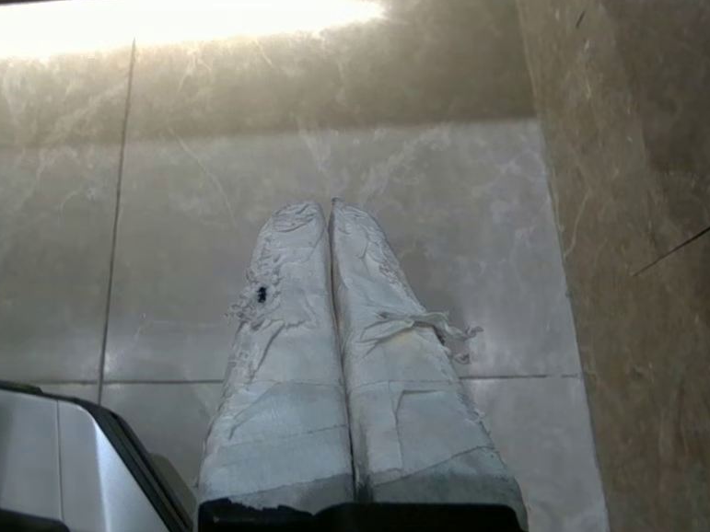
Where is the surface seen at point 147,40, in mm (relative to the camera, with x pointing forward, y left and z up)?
(783, 283, 311)

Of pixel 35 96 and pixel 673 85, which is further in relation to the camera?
pixel 35 96

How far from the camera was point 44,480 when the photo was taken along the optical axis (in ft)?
1.372

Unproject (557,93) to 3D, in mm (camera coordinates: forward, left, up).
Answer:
(707, -227, 196)

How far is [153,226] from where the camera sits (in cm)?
70.1

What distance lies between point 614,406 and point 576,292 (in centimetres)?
12.8

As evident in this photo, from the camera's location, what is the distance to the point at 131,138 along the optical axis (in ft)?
2.423

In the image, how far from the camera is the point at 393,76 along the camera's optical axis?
2.521 feet

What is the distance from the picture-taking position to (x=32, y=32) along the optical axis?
789 millimetres

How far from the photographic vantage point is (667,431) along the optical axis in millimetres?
517

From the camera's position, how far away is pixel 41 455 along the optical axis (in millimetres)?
423

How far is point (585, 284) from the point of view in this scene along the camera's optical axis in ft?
2.140

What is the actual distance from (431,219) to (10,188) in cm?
53.2

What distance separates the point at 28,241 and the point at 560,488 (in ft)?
2.165

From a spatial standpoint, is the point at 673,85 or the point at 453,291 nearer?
the point at 673,85

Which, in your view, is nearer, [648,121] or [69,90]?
[648,121]

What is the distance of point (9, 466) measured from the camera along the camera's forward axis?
0.411m

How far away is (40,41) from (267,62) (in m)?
0.330

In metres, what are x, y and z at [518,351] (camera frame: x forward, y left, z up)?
(0.669, -0.173, -0.091)

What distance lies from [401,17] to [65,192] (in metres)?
0.492

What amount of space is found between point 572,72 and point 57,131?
627 millimetres
